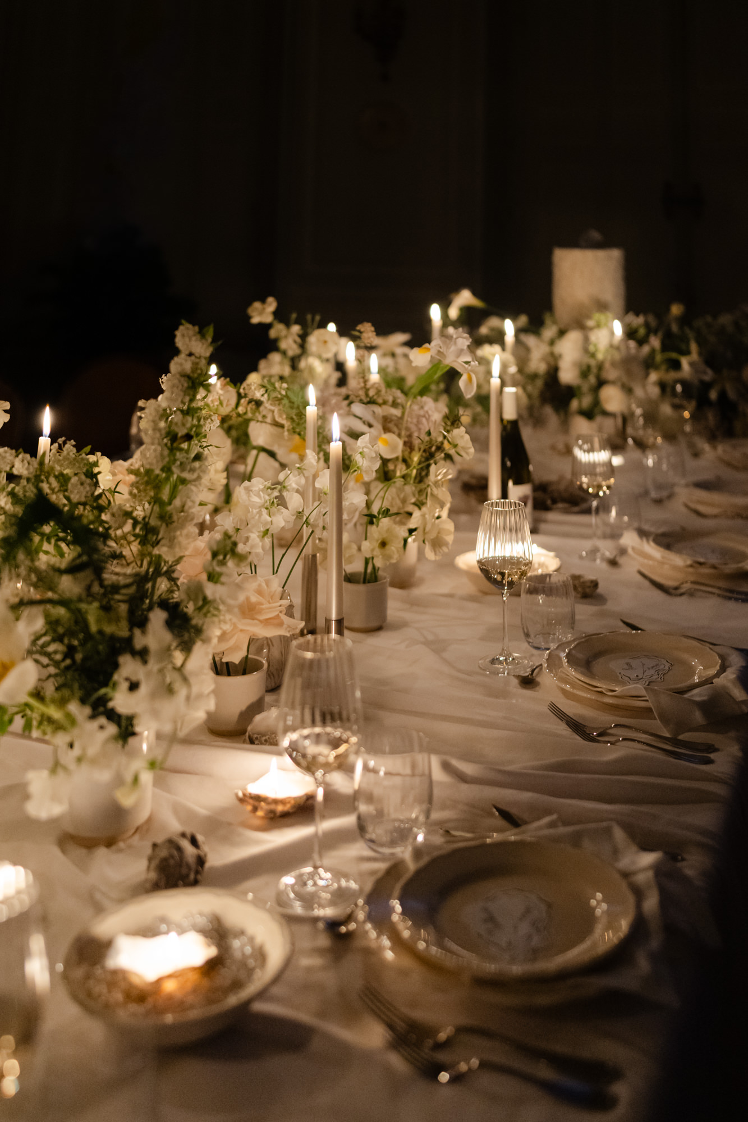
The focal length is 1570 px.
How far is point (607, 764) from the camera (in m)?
1.51
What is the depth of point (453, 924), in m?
1.27
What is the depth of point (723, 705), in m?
1.61
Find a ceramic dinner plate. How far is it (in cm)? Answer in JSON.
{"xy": [513, 910], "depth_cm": 128.7}
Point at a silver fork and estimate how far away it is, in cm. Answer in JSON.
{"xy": [448, 1031], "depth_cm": 115.7}
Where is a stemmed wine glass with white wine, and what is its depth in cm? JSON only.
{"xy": [319, 754], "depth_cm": 132.3}
